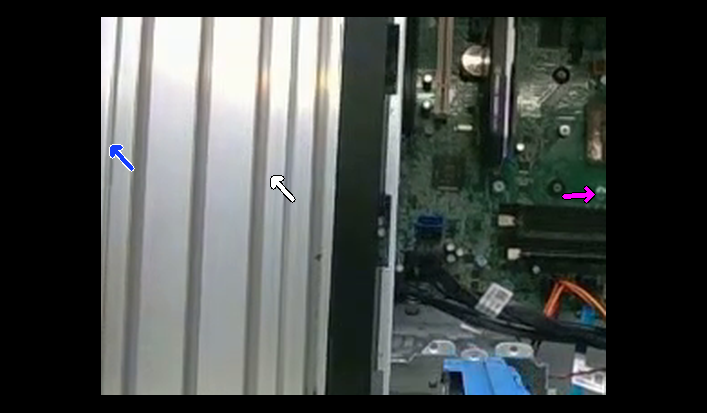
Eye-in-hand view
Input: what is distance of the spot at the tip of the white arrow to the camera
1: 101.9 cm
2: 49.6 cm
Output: 2
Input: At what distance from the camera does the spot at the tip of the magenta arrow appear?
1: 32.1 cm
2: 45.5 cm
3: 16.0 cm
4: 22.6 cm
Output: 2
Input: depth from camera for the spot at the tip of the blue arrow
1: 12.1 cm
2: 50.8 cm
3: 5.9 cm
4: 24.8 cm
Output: 2
